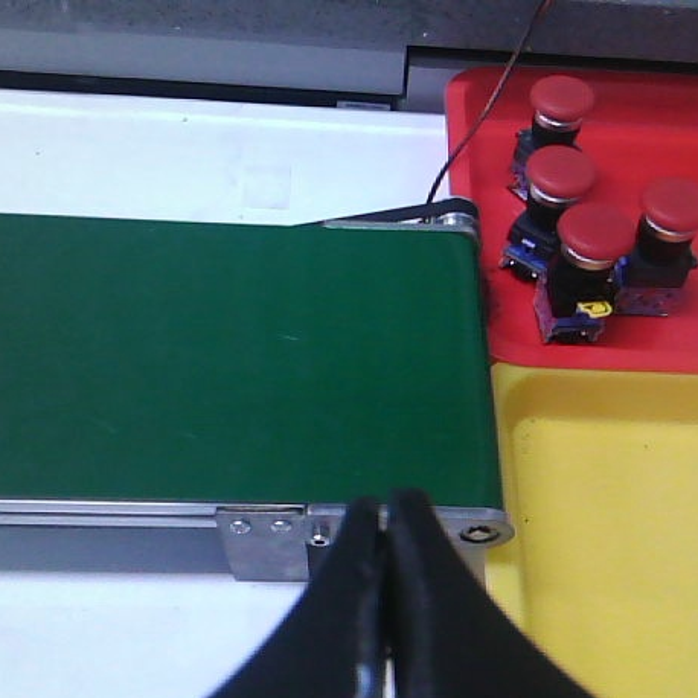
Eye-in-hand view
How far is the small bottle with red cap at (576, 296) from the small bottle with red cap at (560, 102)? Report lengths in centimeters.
12.0 centimetres
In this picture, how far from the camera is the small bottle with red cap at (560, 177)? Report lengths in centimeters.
39.3 centimetres
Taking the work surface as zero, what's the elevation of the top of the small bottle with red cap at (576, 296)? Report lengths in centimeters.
8.0 centimetres
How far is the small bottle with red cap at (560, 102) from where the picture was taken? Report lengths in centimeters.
43.1 centimetres
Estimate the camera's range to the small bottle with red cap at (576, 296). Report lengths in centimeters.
39.1 centimetres
